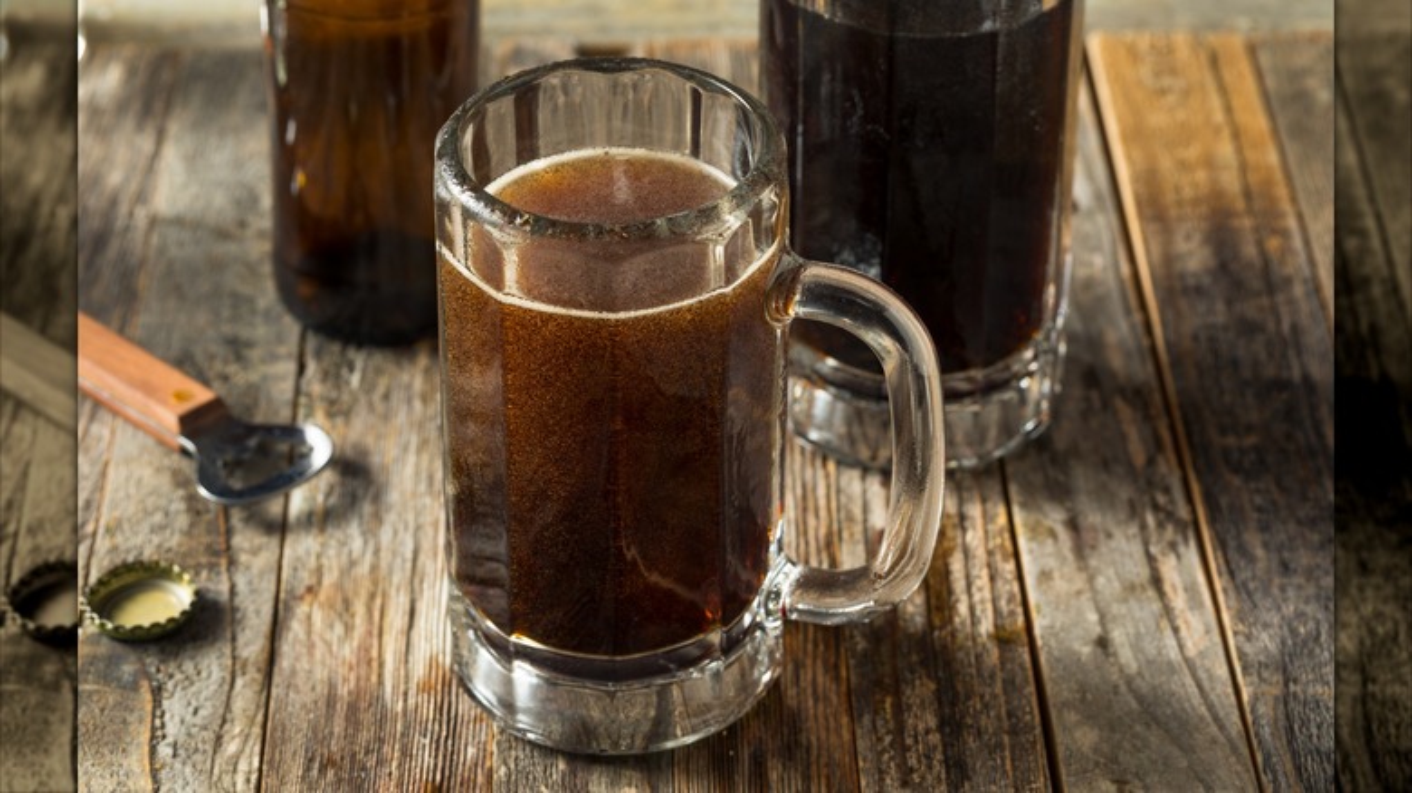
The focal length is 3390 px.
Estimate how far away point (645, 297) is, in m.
0.813
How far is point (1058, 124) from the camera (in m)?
0.951
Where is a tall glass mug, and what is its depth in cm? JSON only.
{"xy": [641, 408], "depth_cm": 82.8}
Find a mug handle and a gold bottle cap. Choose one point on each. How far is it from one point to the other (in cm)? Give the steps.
Mug handle: at (907, 440), depth ≈ 86.3 cm
Gold bottle cap: at (140, 600), depth ≈ 93.9 cm
Difference across the image ≈ 21.3 cm
Depth difference = 93.9 - 86.3 = 7.6 cm
Total distance = √(difference across the image² + depth difference²) = √(21.3² + 7.6²) = 22.6 cm
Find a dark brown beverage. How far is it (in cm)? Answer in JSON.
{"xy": [610, 415], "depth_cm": 82.8}
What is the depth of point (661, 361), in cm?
82.0
